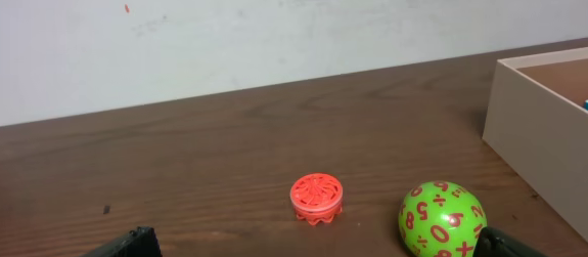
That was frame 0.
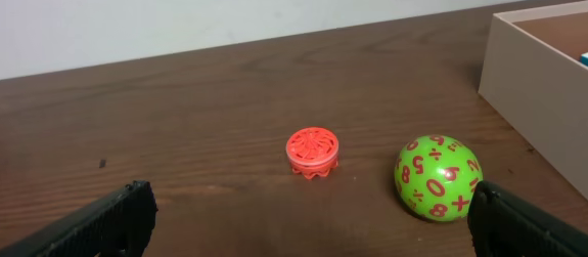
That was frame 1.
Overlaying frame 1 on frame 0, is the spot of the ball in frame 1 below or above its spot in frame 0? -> above
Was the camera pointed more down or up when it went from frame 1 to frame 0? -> up
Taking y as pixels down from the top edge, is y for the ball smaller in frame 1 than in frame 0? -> yes
